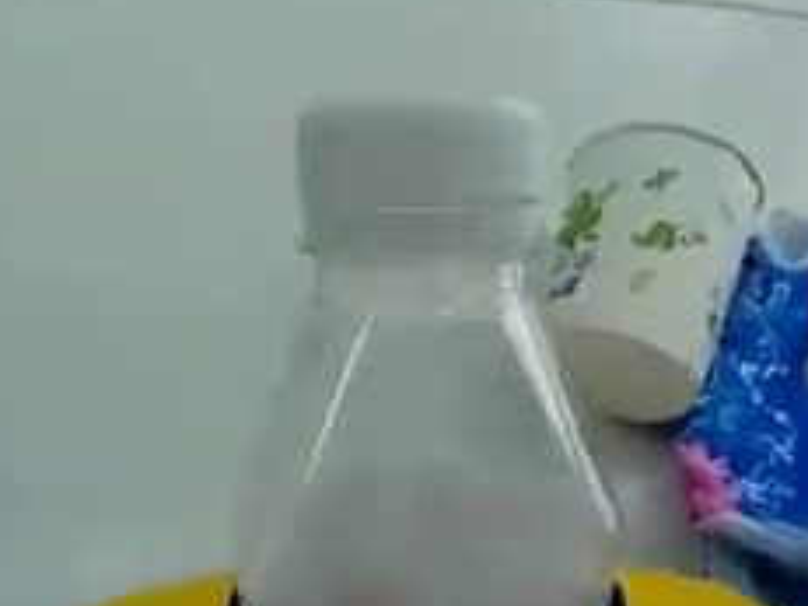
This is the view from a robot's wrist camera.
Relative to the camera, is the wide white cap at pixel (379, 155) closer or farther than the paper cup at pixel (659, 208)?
Closer.
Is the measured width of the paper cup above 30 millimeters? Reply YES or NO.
YES.
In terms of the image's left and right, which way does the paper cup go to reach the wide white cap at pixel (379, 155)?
Left.
